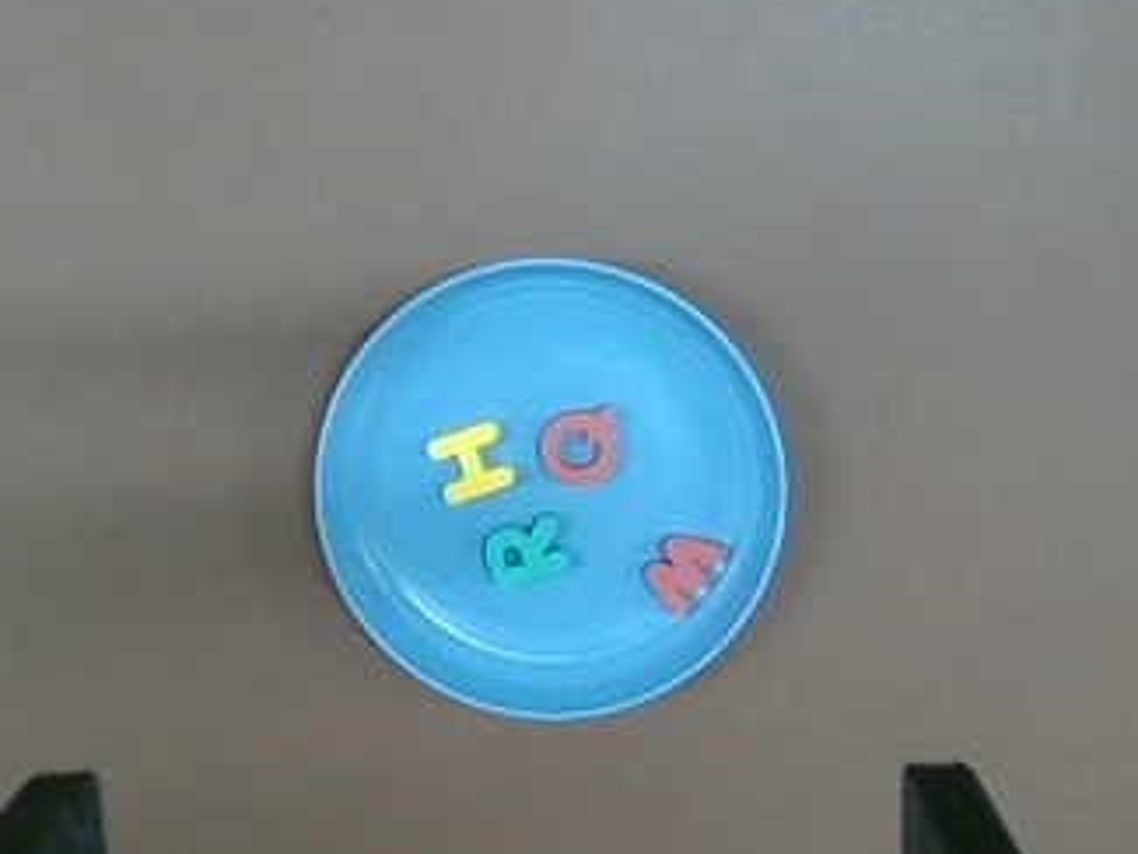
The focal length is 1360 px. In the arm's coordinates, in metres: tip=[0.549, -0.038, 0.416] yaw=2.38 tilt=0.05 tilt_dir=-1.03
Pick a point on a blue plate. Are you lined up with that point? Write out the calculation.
Blue plate: pixel (554, 488)
Going straight down, the gripper lands at: (606, 332)
Gap right in the image ≈ -0.024 m
Gap up in the image ≈ -0.068 m
Image right, in the arm's axes = (cos(yaw), sin(yaw)) = (cos(2.38), sin(2.38)) = (-0.724, 0.690)
Image up, in the arm's axes = (-sin(yaw), cos(yaw)) = (-0.690, -0.724)
Move = gap right × image right + gap up × image up = -0.024 × (-0.724, 0.690) + (-0.068) × (-0.690, -0.724) = (0.064, 0.033) m
Goal = tip + move = (0.549, -0.038) + (0.064, 0.033) = (0.613, -0.005) m
Length of the move = √(0.064² + 0.033²) = 0.072 m
Lined up (within 0.02 m)? 0.072 ≥ 0.02, so no
